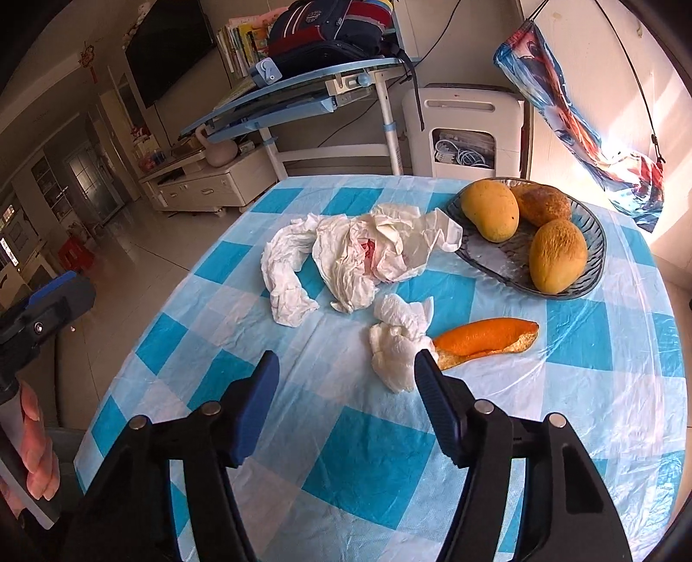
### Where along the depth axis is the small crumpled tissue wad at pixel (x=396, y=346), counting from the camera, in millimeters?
It's roughly 139 mm from the lens.

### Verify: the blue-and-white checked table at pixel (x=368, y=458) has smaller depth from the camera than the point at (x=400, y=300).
yep

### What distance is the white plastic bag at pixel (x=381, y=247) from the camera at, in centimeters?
Its depth is about 18.0 cm.

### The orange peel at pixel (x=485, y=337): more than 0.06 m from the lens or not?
yep

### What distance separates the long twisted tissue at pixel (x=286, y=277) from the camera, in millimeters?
Maybe 189 mm.

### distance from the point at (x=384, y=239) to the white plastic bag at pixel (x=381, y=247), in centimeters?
I'd say 0.6 cm.

